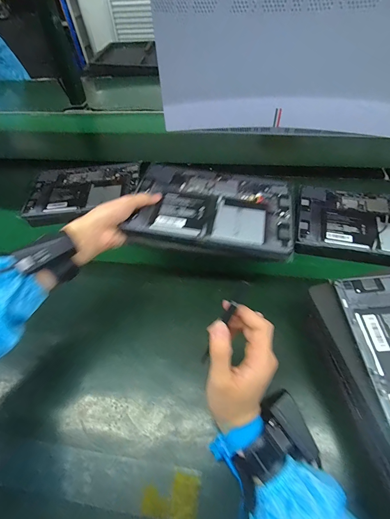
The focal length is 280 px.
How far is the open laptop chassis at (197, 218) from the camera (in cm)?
45.6
